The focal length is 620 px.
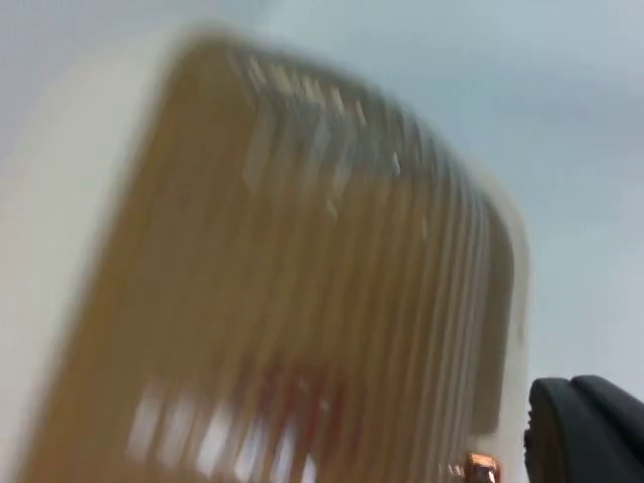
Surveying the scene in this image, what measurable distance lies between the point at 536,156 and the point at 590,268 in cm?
10.0

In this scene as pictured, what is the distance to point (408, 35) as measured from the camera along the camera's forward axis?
56.3 centimetres

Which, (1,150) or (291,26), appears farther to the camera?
(291,26)

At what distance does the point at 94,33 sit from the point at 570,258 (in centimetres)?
37.4

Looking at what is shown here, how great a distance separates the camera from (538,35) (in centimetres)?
52.3

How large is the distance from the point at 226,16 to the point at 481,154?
0.27 m

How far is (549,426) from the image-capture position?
0.341 ft

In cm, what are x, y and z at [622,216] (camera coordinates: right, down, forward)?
(20.3, -2.5, 42.7)

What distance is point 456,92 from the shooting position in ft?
1.70

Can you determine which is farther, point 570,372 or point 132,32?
point 132,32

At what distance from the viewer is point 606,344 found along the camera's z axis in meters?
0.39

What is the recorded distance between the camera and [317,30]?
0.60 metres

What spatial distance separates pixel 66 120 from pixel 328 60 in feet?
0.78

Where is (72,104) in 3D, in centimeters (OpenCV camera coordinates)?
(-18.7, -11.0, 46.0)

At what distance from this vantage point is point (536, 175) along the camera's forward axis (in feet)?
1.51

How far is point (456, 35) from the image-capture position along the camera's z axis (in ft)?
1.80

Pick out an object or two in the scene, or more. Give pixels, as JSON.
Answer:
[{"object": "copper handle", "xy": [482, 468]}, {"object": "lid", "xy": [303, 283]}]

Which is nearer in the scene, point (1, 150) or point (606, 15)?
point (1, 150)
